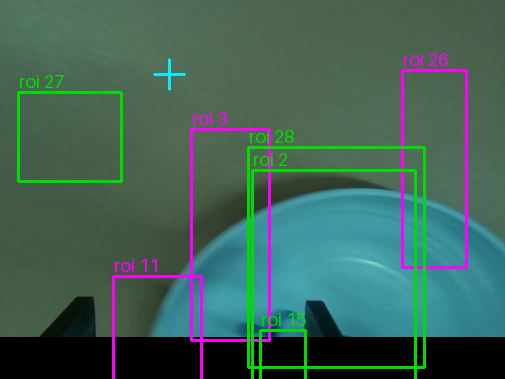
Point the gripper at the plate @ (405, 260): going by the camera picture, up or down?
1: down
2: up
2: up
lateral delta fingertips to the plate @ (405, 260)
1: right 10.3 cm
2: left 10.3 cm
1: right 10.3 cm
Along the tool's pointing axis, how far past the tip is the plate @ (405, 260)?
2.0 cm
